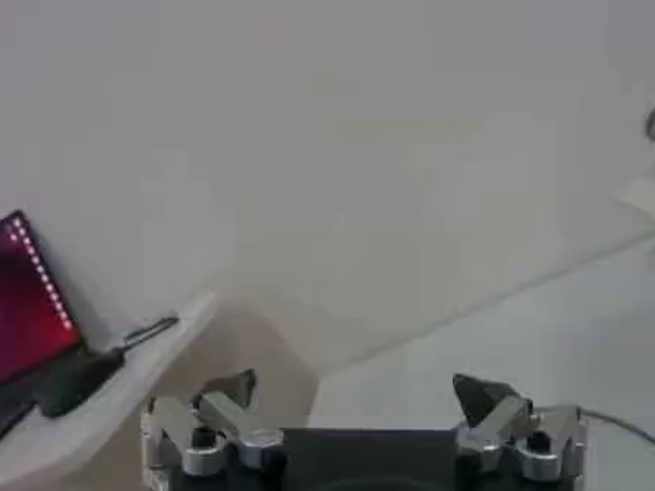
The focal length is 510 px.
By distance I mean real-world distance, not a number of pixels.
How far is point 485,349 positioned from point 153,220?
509 mm

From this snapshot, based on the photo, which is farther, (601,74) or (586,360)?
(601,74)

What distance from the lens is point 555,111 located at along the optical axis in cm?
65.0

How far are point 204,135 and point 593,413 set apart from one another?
58.0cm

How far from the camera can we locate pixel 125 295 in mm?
816

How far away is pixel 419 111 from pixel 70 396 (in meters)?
0.545

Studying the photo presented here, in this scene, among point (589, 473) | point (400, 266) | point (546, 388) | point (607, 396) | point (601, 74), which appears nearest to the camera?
point (589, 473)

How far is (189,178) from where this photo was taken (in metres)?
0.743

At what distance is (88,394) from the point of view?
1.887ft

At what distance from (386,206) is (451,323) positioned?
7.84 inches

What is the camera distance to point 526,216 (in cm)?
69.8

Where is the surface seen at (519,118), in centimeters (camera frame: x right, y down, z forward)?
(24.9, -16.5, 65.9)

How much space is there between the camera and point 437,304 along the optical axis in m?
0.757

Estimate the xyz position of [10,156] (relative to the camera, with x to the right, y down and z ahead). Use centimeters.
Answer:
(-47.6, -13.3, 76.6)

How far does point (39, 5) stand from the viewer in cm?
69.4

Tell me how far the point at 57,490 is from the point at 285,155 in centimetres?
76.5

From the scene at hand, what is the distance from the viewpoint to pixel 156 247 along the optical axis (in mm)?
784

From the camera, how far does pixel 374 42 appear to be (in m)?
0.653

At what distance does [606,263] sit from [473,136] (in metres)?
0.245

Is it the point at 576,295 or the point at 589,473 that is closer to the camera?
the point at 589,473

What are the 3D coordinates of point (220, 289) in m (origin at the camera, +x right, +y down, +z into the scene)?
(-0.167, 0.069, 0.794)

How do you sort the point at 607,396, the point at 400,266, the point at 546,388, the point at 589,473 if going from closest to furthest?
the point at 589,473
the point at 607,396
the point at 546,388
the point at 400,266
